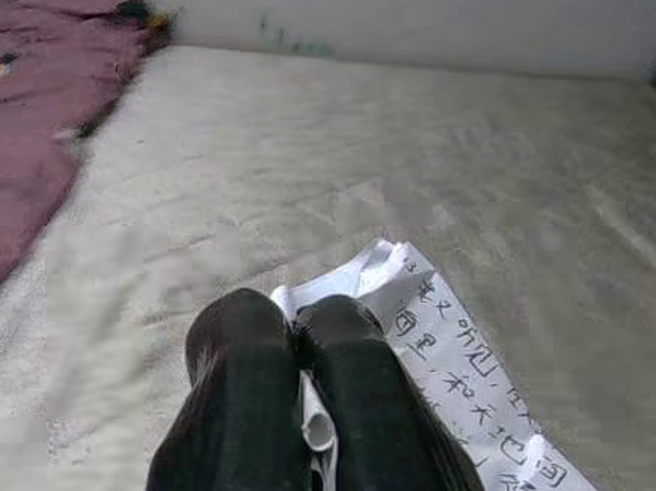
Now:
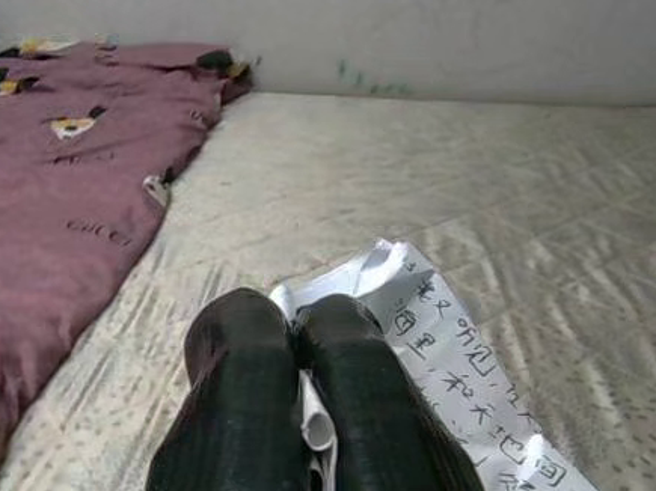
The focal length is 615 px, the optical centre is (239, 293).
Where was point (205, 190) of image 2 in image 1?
[122, 146]
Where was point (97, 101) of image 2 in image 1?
[8, 47]
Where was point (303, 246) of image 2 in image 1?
[218, 206]
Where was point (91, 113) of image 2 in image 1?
[1, 60]
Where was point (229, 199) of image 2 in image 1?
[147, 156]
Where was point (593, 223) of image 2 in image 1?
[493, 190]
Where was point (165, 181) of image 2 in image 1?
[79, 136]
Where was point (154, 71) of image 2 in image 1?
[70, 17]
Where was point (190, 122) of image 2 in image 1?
[107, 74]
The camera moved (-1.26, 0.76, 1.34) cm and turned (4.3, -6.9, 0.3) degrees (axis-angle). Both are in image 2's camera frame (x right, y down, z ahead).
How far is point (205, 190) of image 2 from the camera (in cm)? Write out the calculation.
Match in image 1: (122, 146)
Lens distortion: small
Corrected for the turn = (122, 146) rotated by (-4.3, 6.9, -0.3) degrees = (198, 196)
Disparity in x = 198 - 205 = -7 px, too small to triangulate
Depth ≈ 95.5 cm
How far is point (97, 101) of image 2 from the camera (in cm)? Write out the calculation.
Match in image 1: (8, 47)
Lens distortion: small
Corrected for the turn = (8, 47) rotated by (-4.3, 6.9, -0.3) degrees = (93, 108)
Disparity in y = 108 - 101 = 7 px, too small to triangulate
Depth ≈ 120.3 cm
